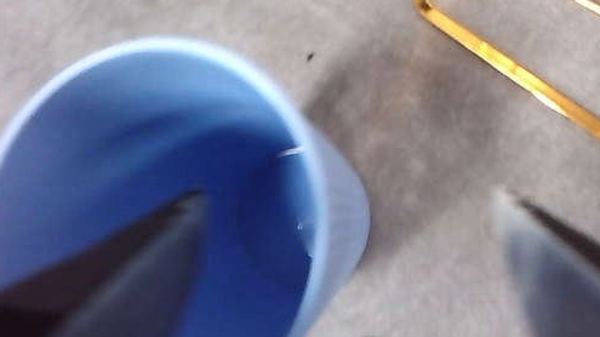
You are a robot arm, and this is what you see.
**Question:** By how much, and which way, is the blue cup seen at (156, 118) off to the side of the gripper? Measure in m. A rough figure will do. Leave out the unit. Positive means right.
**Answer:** -0.06

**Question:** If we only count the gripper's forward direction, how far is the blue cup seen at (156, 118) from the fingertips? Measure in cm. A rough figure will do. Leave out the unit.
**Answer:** 2

